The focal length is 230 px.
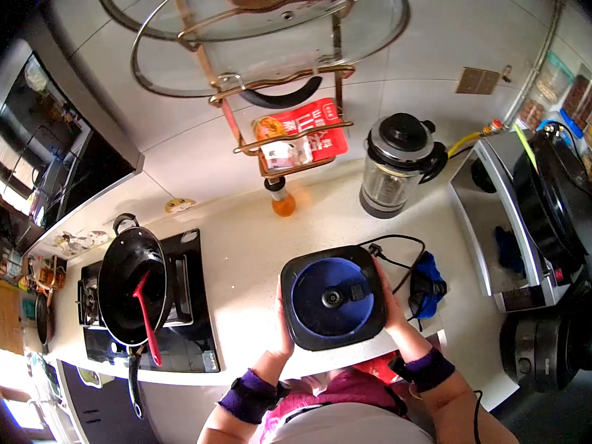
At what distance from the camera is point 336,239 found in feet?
2.02

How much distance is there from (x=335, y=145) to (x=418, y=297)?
427 mm

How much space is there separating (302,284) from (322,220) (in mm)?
294

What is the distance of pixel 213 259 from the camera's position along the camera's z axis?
649 millimetres

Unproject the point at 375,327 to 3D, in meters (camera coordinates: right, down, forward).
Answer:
(0.131, 0.176, 0.337)

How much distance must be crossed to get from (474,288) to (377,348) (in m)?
0.33

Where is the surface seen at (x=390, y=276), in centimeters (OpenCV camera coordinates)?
(25.1, 14.5, 56.1)

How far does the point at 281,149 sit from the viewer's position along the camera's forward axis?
42.4 cm

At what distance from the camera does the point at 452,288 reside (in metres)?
0.52

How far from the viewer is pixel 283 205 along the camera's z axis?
620 mm

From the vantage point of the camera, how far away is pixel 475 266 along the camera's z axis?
501 mm

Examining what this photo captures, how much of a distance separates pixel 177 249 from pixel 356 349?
0.64 meters

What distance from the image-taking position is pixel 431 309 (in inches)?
18.99

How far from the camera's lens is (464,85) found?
1.287ft

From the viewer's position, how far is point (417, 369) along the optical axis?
315 mm

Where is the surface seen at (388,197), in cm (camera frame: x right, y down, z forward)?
(25.7, -6.9, 59.5)

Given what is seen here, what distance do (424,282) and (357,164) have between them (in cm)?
40.2
